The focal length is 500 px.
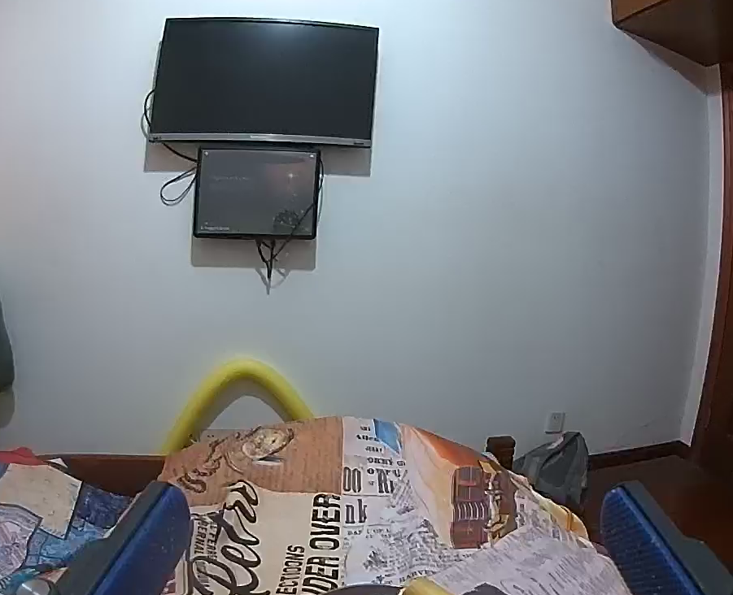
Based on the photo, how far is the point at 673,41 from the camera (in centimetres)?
176.8

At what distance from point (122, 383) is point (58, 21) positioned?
1.345 meters

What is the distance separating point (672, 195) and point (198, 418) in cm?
219.2

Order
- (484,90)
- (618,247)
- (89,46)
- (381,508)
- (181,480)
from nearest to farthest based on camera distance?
(381,508) < (181,480) < (89,46) < (484,90) < (618,247)

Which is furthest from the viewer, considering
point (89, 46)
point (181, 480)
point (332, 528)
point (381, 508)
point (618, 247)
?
point (618, 247)

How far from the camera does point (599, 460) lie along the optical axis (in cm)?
203.6

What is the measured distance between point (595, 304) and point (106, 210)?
188.8 cm

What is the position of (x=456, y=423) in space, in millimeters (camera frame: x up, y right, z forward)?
(-479, 345, 1852)

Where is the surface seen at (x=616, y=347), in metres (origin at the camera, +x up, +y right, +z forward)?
(-0.202, 1.087, 1.984)

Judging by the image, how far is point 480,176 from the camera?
175.2 cm

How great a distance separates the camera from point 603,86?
71.73 inches

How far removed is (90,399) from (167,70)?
1130mm

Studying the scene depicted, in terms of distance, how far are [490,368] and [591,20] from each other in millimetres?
1572

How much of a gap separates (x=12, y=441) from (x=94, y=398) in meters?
0.424

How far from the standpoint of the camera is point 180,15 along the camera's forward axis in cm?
145.8

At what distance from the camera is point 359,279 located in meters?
1.704

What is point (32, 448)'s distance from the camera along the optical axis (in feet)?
4.904

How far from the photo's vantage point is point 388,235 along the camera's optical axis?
1.707 m

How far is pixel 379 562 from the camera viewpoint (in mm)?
568

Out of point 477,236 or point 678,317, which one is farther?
point 678,317

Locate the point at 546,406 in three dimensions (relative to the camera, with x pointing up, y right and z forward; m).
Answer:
(-0.445, 0.742, 1.940)

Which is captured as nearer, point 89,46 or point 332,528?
point 332,528
